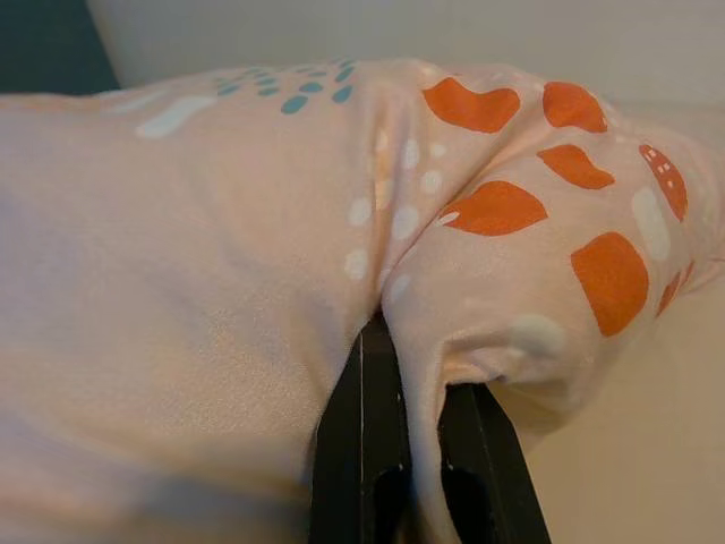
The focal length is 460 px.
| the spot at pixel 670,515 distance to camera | 0.156 meters. |
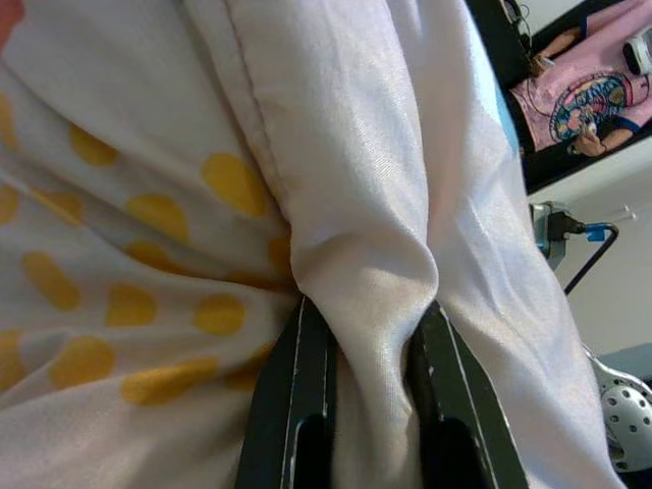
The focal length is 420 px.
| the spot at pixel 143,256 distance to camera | 0.089 meters. |
